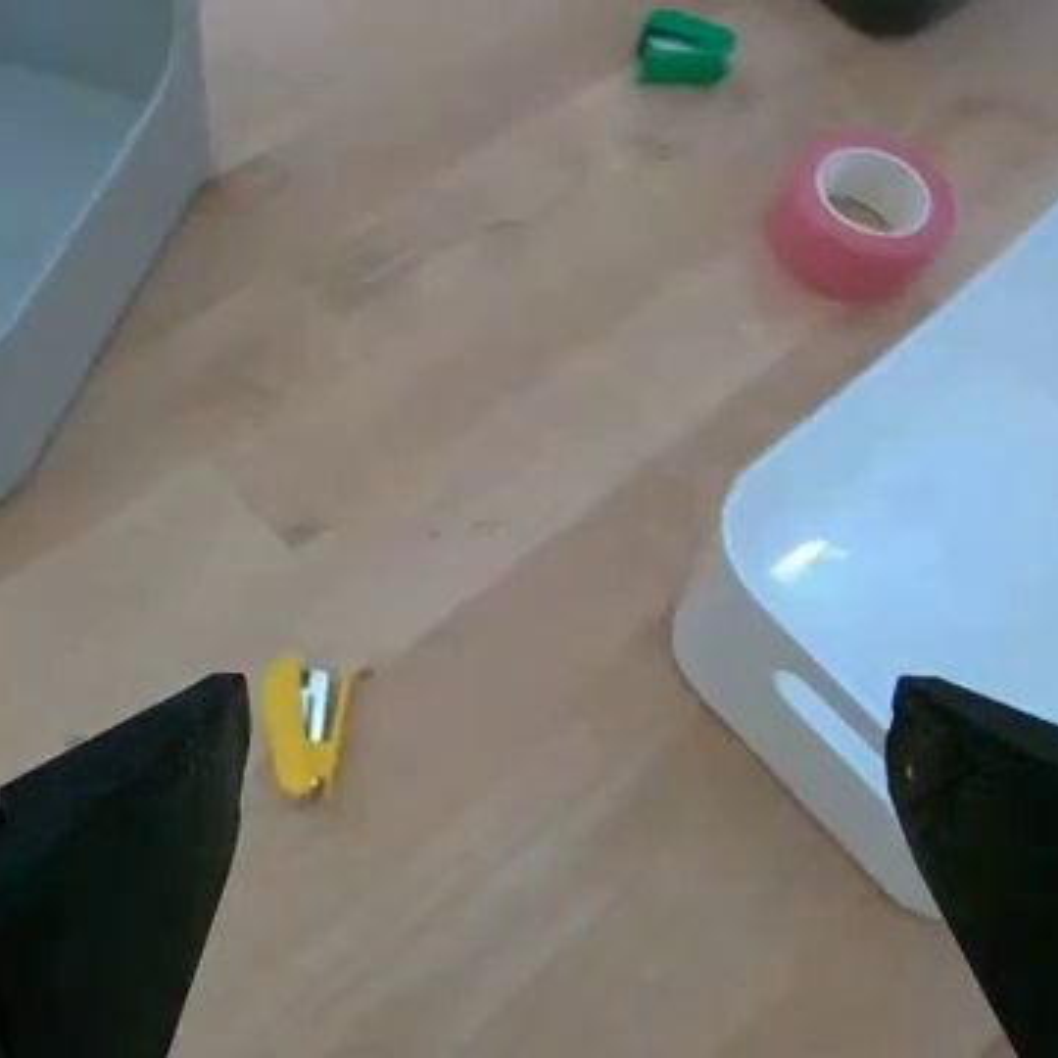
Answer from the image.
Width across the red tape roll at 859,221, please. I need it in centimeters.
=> roughly 6.0 cm
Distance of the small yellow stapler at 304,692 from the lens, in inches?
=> roughly 10.5 in
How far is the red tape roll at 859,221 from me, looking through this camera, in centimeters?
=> roughly 35.7 cm
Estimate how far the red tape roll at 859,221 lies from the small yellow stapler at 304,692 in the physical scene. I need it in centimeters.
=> roughly 26.8 cm
